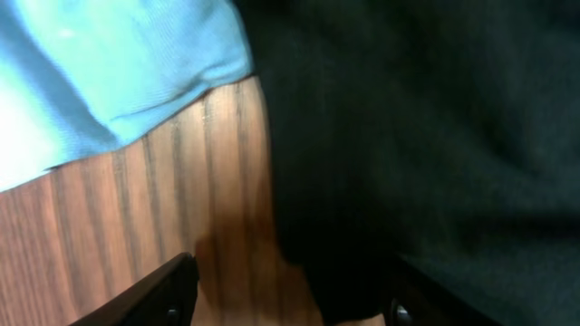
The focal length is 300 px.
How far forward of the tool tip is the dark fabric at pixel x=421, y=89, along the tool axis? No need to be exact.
15 millimetres
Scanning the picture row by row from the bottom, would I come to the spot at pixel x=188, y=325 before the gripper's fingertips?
Yes
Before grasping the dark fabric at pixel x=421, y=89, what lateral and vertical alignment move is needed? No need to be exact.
Right by 39 millimetres / up by 55 millimetres
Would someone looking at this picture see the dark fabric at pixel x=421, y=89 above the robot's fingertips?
Yes
